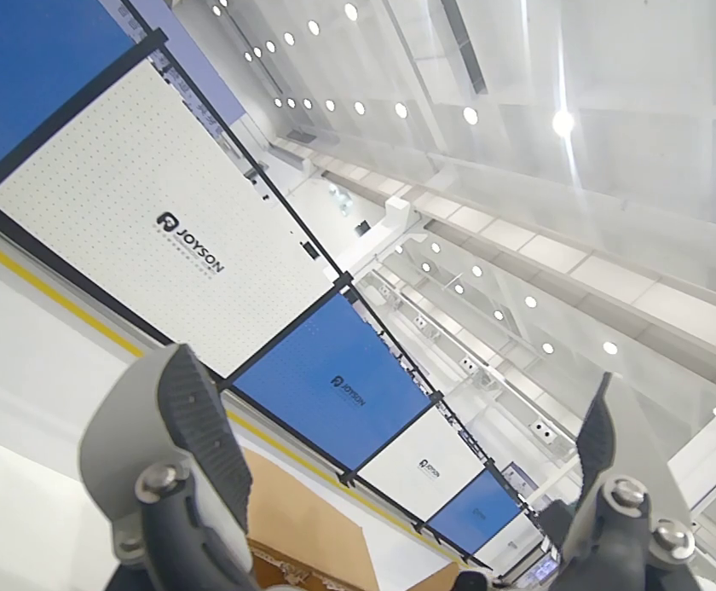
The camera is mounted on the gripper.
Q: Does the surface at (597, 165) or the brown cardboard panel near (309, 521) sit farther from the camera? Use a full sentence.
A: Out of the surface at (597, 165) and the brown cardboard panel near (309, 521), the one further from the camera is the surface at (597, 165).
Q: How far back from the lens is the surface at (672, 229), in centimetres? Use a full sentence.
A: The distance from the camera to the surface at (672, 229) is 444.1 centimetres.
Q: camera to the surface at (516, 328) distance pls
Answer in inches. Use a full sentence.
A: The distance from the camera to the surface at (516, 328) is 263.3 inches.
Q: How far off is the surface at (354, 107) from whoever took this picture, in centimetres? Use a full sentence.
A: In camera coordinates, the surface at (354, 107) has a depth of 769.0 centimetres.
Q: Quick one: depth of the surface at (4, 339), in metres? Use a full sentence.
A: The surface at (4, 339) has a depth from the camera of 1.547 metres.
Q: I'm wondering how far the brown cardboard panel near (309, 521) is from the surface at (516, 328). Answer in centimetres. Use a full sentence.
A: From the surface at (516, 328) to the brown cardboard panel near (309, 521) it is 677.2 centimetres.
